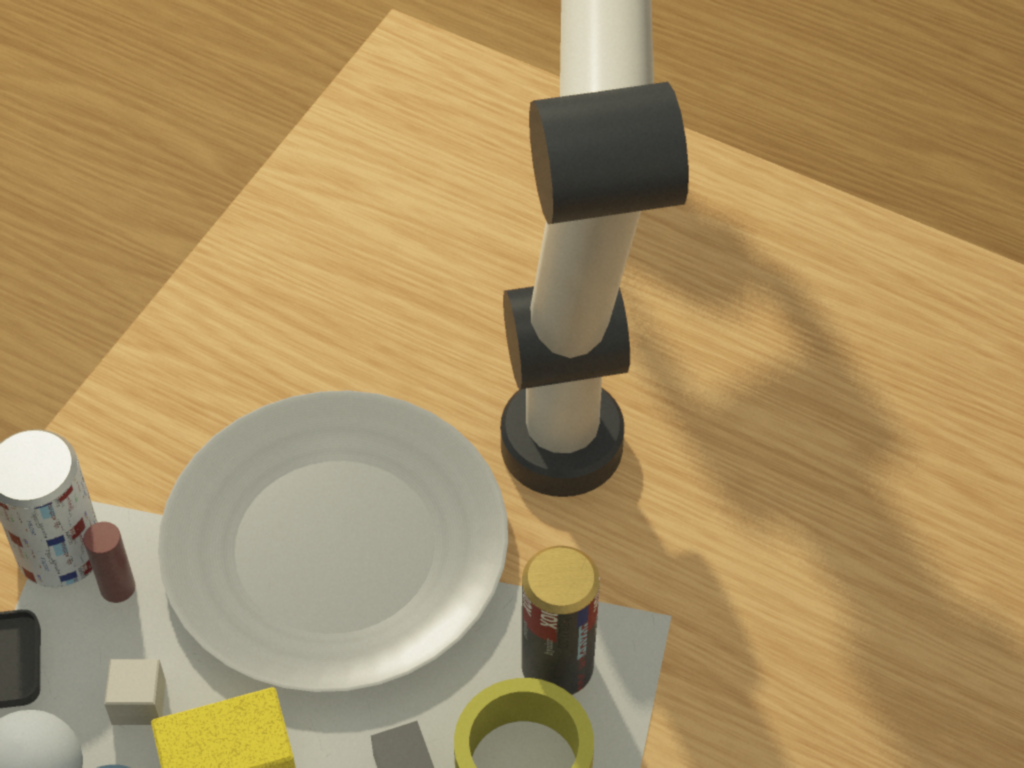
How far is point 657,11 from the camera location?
2810 mm

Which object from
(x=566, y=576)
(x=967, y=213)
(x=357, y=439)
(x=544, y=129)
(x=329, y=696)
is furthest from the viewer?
(x=967, y=213)

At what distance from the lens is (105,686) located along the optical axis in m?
1.497

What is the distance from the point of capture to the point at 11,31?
2.789 meters

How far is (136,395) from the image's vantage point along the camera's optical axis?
164.6 cm

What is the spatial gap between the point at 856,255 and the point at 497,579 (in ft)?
1.450

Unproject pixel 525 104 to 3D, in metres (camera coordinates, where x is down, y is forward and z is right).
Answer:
(-0.248, 1.827, 0.012)

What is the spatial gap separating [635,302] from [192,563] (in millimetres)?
427

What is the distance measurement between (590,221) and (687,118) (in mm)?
1503

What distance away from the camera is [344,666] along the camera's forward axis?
4.891 feet

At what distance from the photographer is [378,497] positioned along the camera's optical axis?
1.585 meters

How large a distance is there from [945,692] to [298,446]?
524 mm

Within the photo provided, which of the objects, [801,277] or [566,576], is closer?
[566,576]

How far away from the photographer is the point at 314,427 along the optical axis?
63.47 inches

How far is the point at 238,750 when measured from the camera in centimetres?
143.1

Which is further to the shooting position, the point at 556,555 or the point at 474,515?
the point at 474,515

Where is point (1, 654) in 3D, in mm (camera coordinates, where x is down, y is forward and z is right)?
(198, 1509, -374)

